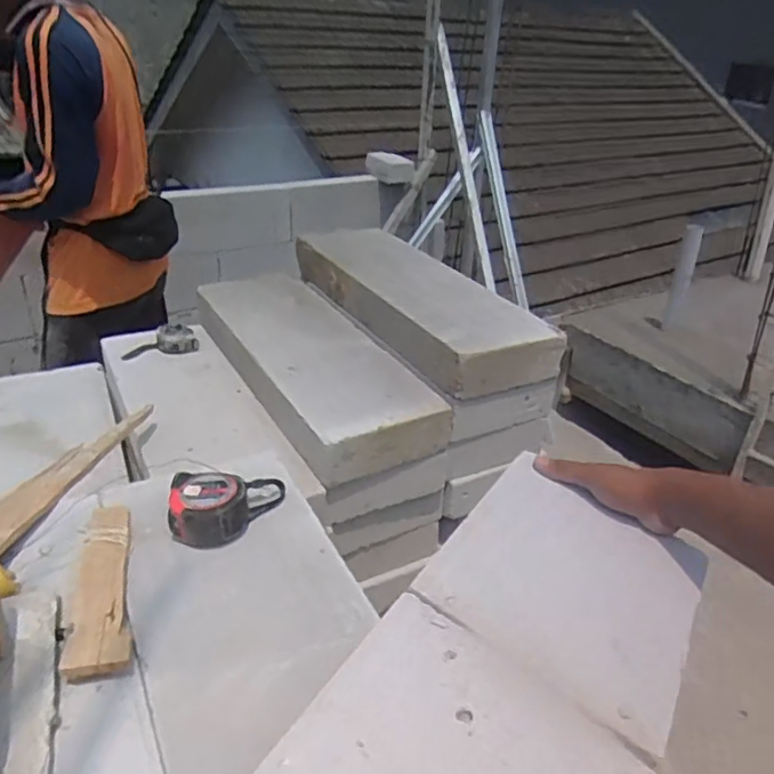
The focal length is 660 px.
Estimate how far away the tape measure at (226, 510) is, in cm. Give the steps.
Opposite edges: (168, 498), (285, 498)
True size: about 12.0 cm
Apparent size = 285 - 168 = 117 px
Depth = focal length * true size / apparent size = 660 * 12.0 / 117 = 67.7 cm
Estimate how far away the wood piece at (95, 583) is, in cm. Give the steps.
Opposite edges: (96, 508), (96, 678)
True size: about 15.2 cm
Apparent size = 678 - 508 = 170 px
Depth = focal length * true size / apparent size = 660 * 15.2 / 170 = 59.0 cm
